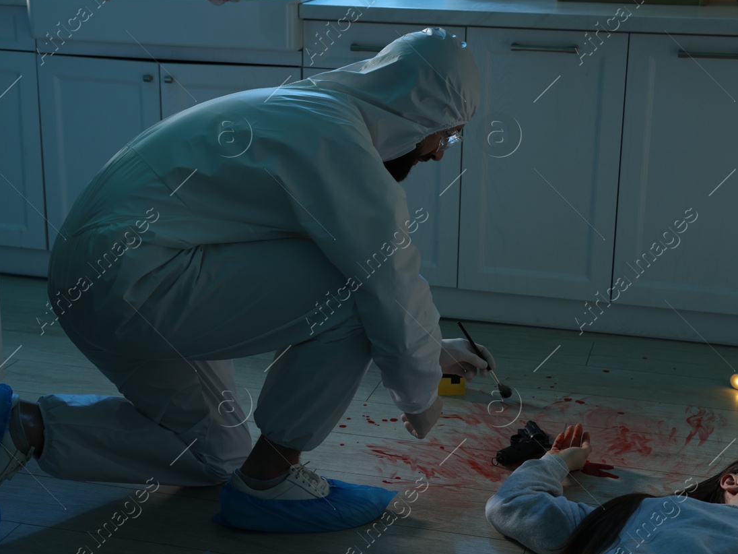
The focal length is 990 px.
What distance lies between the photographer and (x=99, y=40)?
2849 millimetres

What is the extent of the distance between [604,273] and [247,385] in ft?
3.37

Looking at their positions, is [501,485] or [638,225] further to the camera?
[638,225]

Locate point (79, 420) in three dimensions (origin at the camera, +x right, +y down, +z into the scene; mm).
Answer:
(-512, 254, 1758)

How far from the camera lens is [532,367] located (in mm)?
2541

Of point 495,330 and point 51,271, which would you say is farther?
point 495,330

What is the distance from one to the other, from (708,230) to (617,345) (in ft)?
1.27

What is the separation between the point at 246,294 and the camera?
5.45ft

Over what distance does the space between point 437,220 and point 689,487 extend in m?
1.16

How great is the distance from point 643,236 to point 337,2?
1.05 meters

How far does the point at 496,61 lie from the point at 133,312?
139 centimetres

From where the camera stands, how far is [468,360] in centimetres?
187

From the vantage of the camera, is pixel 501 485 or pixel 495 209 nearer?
pixel 501 485

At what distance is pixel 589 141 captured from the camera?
263 centimetres

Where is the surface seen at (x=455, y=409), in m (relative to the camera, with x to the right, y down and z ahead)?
(0.20, 0.30, 2.29)

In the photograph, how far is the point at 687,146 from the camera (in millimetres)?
2564

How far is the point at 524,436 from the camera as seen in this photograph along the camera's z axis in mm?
2051

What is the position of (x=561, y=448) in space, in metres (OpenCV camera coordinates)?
(0.39, 0.34, 2.00)

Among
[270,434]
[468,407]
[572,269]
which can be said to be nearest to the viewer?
[270,434]

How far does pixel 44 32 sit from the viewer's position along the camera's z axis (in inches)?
113

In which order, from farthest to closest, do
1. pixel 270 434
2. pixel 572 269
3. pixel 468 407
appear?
1. pixel 572 269
2. pixel 468 407
3. pixel 270 434

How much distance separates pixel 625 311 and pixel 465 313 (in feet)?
1.47

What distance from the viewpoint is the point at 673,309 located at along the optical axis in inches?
107
